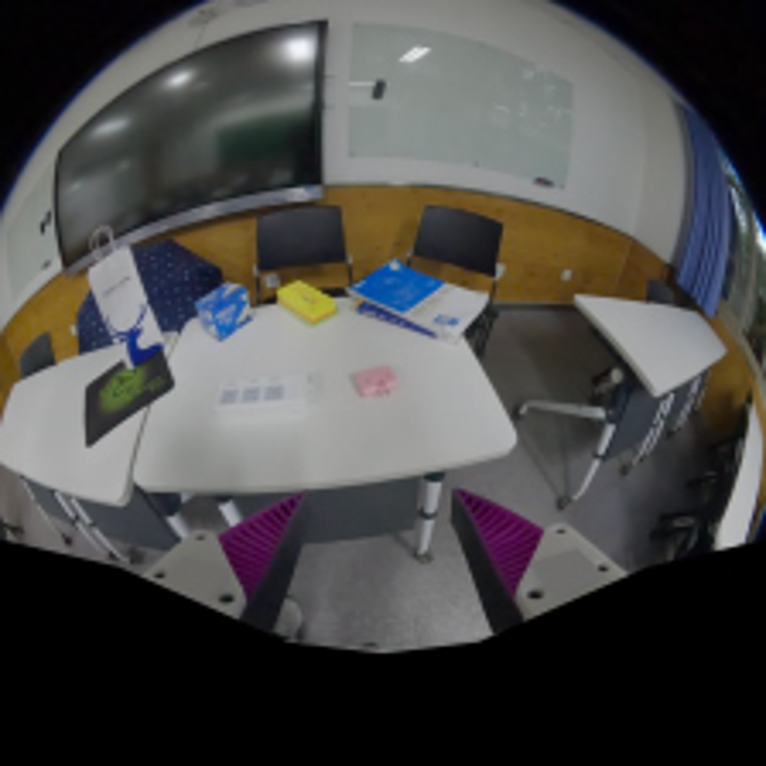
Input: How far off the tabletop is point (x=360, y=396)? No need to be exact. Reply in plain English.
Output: Measured up from the tabletop, point (x=360, y=396) is at 0 in.
